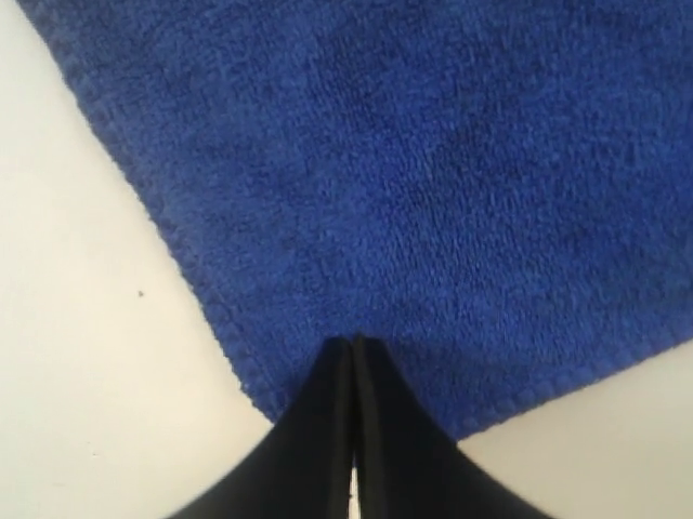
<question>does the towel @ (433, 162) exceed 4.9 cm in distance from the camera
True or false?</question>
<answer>True</answer>
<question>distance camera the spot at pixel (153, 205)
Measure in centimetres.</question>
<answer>Around 11.9 cm</answer>
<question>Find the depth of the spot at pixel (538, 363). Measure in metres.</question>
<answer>Around 0.122 m</answer>
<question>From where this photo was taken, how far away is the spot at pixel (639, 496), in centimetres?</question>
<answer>Around 13.3 cm</answer>
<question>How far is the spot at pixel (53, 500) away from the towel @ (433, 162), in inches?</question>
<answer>Around 5.3 in</answer>
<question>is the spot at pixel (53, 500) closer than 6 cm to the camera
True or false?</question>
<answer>False</answer>
